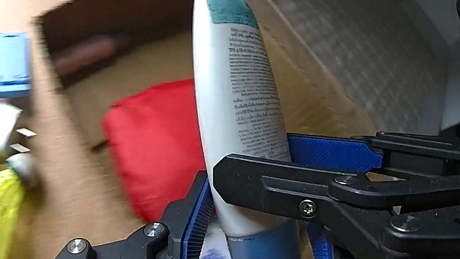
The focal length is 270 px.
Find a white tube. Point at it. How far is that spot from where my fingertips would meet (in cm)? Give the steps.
Where the fingertips would meet: at (257, 176), depth ≈ 13.1 cm
White tube: at (240, 118), depth ≈ 10.7 cm
Forward = object depth - fingertip depth = 10.7 - 13.1 = -2.4 cm
Right of the fingertips ≈ -0.7 cm
Down from the fingertips ≈ -3.0 cm
Straight-line distance = √(forward² + right² + down²) = √((-2.4)² + (-0.7)² + (-3.0)²) = 3.9 cm
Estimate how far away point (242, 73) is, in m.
0.11
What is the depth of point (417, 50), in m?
0.67
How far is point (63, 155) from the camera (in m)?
0.16
